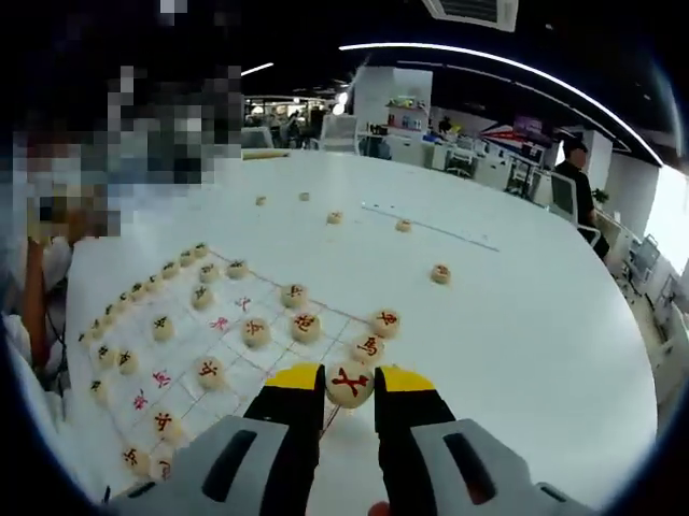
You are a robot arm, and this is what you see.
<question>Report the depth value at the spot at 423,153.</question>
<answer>The spot at 423,153 sits about 2.773 m away.</answer>
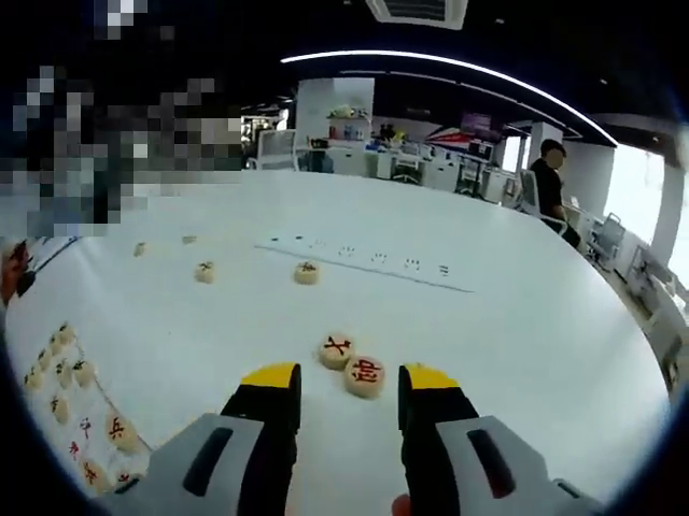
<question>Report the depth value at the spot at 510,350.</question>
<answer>The spot at 510,350 sits about 0.157 m away.</answer>
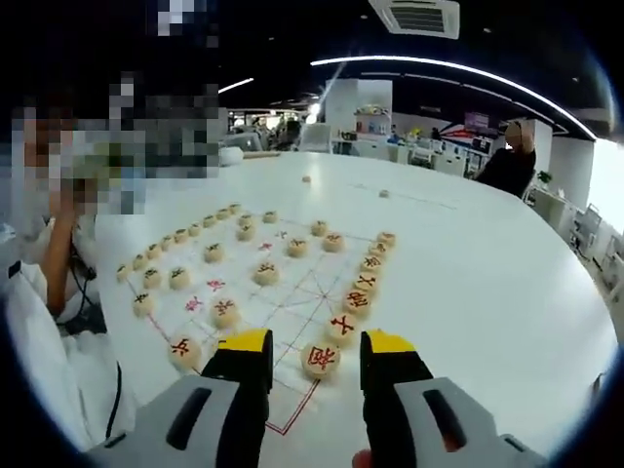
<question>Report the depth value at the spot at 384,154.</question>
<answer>The spot at 384,154 sits about 2.952 m away.</answer>
